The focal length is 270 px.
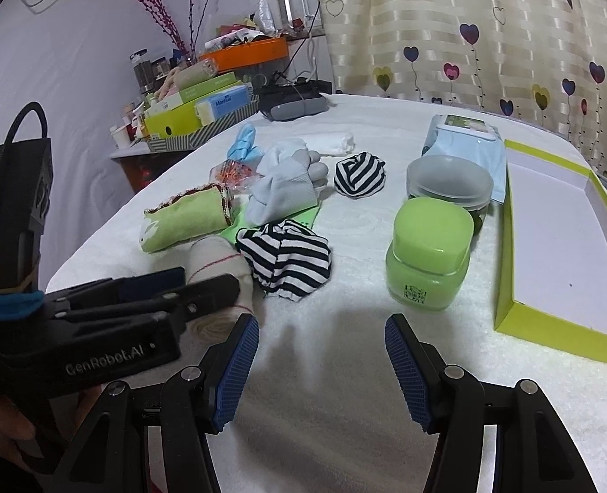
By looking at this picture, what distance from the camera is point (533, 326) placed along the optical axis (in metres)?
0.115

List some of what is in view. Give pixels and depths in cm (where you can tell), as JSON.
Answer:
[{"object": "pale blue sock", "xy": [281, 185], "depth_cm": 22.6}, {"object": "green jar", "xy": [428, 251], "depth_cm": 13.1}, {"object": "striped ball", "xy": [359, 174], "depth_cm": 26.4}, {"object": "wipes pack", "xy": [461, 133], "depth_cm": 20.9}, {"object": "black-and-white striped cloth", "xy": [285, 260], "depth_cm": 18.8}, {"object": "shallow yellow-green box", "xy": [567, 335]}]

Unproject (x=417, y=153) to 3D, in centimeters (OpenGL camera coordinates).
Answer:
(15.2, 12.6, -32.6)

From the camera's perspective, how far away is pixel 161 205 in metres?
0.273

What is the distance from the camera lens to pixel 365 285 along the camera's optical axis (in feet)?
0.624

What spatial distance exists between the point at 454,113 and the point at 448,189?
411 millimetres

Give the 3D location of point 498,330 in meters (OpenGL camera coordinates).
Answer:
(0.125, -0.055, -0.136)

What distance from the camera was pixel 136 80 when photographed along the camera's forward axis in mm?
847

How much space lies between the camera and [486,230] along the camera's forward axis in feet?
0.669

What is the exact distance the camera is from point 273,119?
0.518m

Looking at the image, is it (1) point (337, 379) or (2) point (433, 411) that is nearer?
(2) point (433, 411)

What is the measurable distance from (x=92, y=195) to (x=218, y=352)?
1205 mm

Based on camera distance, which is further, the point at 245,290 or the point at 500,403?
the point at 245,290

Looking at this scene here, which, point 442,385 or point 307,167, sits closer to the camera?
point 442,385

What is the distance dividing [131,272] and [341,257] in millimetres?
220

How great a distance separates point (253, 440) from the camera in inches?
4.80

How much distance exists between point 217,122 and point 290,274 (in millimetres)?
537

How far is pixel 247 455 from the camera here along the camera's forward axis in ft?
0.379
